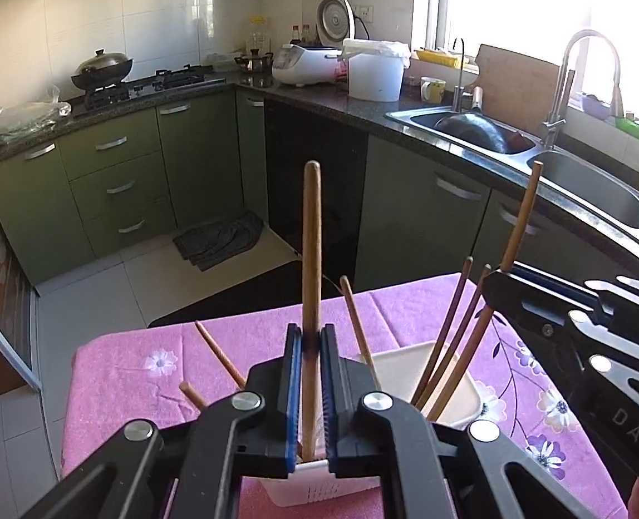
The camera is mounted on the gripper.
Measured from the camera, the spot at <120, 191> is 1.39 m away.
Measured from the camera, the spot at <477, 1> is 1.03 m away.
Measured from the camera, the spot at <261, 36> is 1.77 m away.
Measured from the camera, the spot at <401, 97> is 1.20 m away.
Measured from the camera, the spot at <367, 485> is 0.25 m away.
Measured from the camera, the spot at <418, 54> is 1.23 m away.
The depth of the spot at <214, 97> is 1.44 m.
